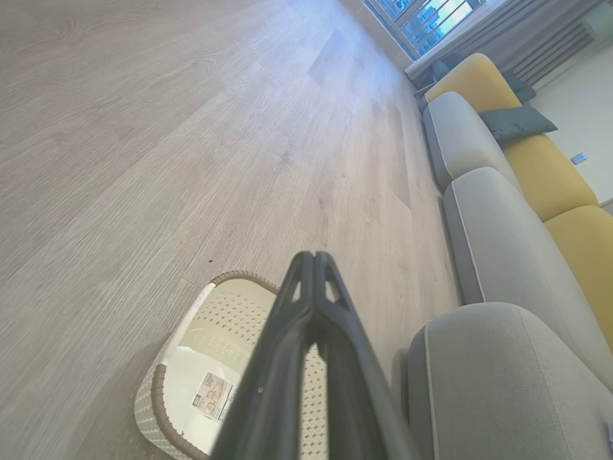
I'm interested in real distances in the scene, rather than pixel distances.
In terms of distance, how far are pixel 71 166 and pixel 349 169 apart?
3.102ft

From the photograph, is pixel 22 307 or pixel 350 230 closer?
pixel 22 307

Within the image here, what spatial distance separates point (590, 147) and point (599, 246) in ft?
4.28

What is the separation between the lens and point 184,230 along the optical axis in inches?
25.15

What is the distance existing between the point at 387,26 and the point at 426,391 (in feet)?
13.25

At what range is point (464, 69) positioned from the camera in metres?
2.79

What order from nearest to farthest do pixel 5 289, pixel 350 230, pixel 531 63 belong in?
pixel 5 289 < pixel 350 230 < pixel 531 63

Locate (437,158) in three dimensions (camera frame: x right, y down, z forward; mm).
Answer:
(897, -498, 2157)

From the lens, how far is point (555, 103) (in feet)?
9.70

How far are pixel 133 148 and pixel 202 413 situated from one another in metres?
0.51

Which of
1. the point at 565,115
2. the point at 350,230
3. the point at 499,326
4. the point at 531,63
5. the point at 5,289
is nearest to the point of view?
the point at 5,289

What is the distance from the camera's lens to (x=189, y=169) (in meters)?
0.72

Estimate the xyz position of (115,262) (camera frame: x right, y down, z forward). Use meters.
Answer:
(-0.307, 0.052, 0.526)

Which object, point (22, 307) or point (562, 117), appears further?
point (562, 117)

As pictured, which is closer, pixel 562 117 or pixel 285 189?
pixel 285 189

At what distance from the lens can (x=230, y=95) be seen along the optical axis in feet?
3.22

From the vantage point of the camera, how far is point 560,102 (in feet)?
9.55

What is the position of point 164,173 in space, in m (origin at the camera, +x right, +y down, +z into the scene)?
(-0.295, -0.117, 0.674)

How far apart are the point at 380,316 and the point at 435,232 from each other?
81.8 cm

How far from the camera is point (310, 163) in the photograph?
1.10 m

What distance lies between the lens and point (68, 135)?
0.58 metres

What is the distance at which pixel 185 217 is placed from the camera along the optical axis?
0.66m

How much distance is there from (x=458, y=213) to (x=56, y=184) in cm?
167.4
